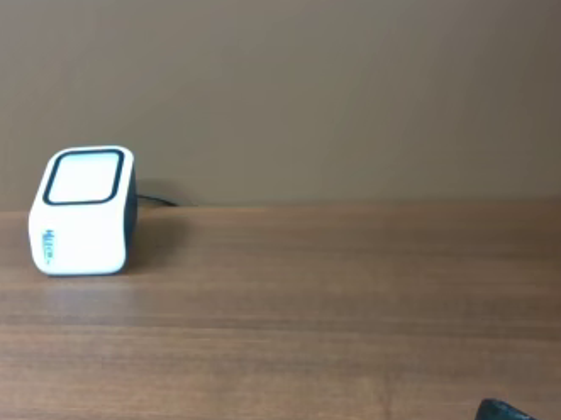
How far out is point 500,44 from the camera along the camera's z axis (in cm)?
57.4

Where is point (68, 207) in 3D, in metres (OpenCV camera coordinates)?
(-0.193, -0.002, 0.481)

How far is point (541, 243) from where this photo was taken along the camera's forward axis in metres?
0.541

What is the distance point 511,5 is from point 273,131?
25.4 cm

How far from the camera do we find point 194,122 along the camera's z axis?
0.598 metres

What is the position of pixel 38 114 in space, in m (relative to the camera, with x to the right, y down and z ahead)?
(-0.272, -0.108, 0.588)

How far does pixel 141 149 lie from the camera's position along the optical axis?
1.998ft

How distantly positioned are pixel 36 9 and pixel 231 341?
0.397 m

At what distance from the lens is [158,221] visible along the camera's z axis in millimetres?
600

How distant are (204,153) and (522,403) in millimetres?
393

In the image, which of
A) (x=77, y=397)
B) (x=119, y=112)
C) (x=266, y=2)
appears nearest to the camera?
(x=77, y=397)

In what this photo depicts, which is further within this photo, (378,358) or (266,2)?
(266,2)

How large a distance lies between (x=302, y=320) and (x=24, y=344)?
21.6 centimetres

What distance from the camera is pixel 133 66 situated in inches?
22.45

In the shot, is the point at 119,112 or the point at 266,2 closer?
the point at 266,2

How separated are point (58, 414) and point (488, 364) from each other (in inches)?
11.26

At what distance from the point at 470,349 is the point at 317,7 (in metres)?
0.346

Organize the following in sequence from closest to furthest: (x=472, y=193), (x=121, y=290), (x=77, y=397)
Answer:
(x=77, y=397) → (x=121, y=290) → (x=472, y=193)

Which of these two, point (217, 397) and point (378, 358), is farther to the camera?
point (378, 358)

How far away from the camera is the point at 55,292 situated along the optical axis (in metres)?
0.466

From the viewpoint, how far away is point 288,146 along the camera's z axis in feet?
2.010

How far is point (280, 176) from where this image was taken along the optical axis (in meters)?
0.627

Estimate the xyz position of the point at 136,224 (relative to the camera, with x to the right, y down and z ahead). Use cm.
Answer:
(-15.9, 1.6, 59.1)
